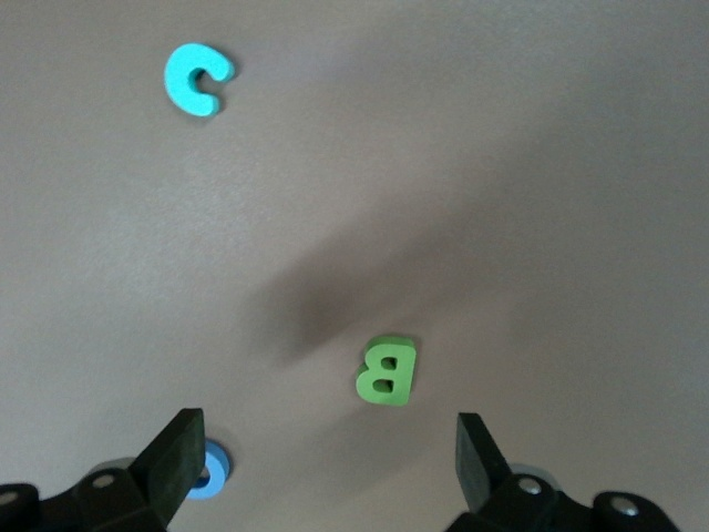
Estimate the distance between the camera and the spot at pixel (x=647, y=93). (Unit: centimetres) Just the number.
16.5

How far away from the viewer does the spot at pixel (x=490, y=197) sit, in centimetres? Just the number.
17.8

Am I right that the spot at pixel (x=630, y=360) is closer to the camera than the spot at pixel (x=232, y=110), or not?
Nope

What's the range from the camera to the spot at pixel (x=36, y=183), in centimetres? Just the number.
17.9

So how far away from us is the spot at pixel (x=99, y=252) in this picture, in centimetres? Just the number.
18.7

